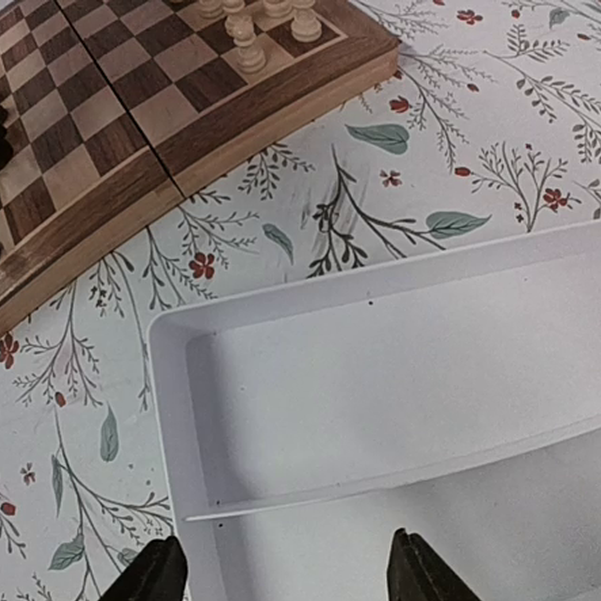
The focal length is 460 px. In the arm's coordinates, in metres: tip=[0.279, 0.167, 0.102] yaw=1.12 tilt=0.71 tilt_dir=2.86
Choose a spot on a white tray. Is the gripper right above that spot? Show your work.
White tray: pixel (312, 396)
Spot straight below the gripper: (314, 505)
Error right in the image ≈ 0.000 m
Error up in the image ≈ 0.047 m
Image right, in the arm's axes = (cos(yaw), sin(yaw)) = (cos(1.12), sin(1.12)) = (0.436, 0.900)
Image up, in the arm's axes = (-sin(yaw), cos(yaw)) = (-0.900, 0.436)
Move = error right * image right + error up * image up = 0.000 * (0.436, 0.900) + 0.047 * (-0.900, 0.436) = (-0.042, 0.020) m
Goal = tip + move = (0.279, 0.167) + (-0.042, 0.020) = (0.237, 0.187) m
Length of the move = sqrt((-0.042)^2 + 0.020^2) = 0.047 m
Lined up (within 0.02 m)? 0.047 >= 0.02, so no
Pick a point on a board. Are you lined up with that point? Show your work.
Board: pixel (129, 98)
Spot straight below the gripper: (314, 505)
Error right in the image ≈ -0.091 m
Error up in the image ≈ 0.206 m
Image right, in the arm's axes = (cos(yaw), sin(yaw)) = (cos(1.12), sin(1.12)) = (0.436, 0.900)
Image up, in the arm's axes = (-sin(yaw), cos(yaw)) = (-0.900, 0.436)
Move = error right * image right + error up * image up = -0.091 * (0.436, 0.900) + 0.206 * (-0.900, 0.436) = (-0.225, 0.008) m
Goal = tip + move = (0.279, 0.167) + (-0.225, 0.008) = (0.054, 0.175) m
Length of the move = sqrt((-0.225)^2 + 0.008^2) = 0.225 m
Lined up (within 0.02 m)? 0.225 >= 0.02, so no
